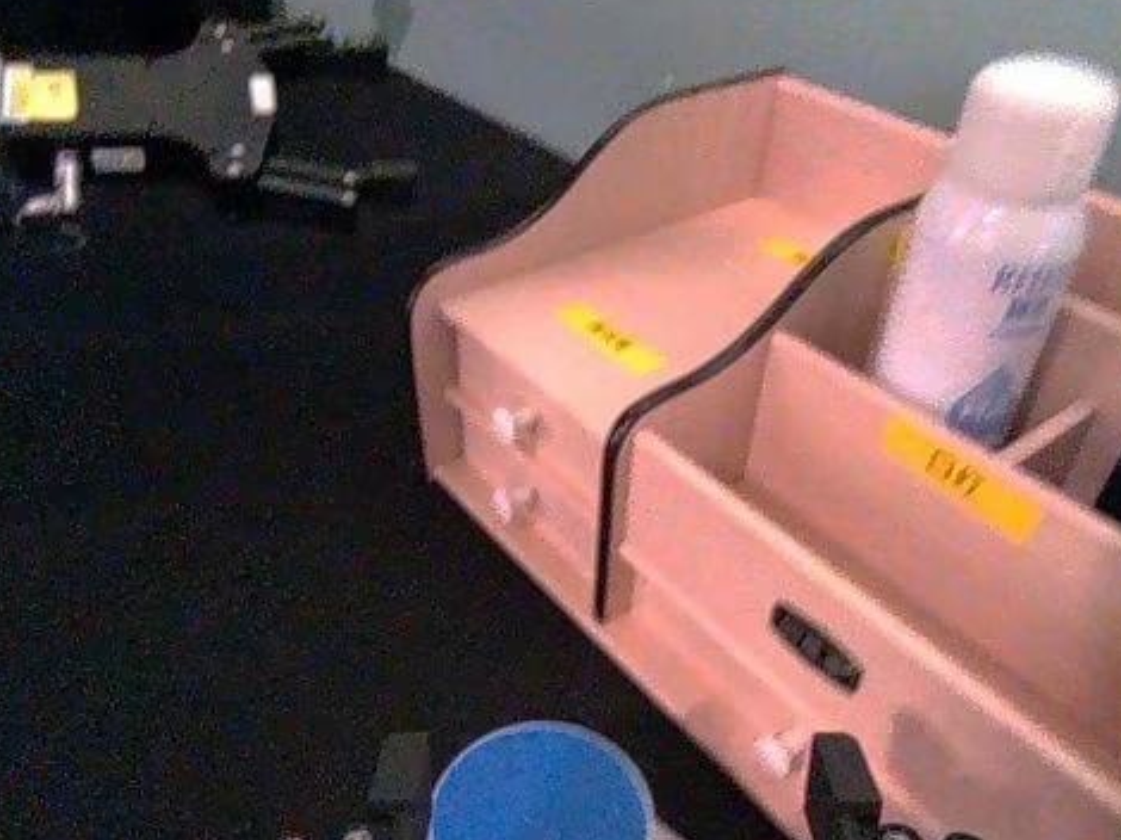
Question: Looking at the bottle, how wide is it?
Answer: around 4.3 cm

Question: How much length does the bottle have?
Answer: around 9.6 cm

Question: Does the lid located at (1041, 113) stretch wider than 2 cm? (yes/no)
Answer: yes

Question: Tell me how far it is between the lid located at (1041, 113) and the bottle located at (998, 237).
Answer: around 3.1 cm

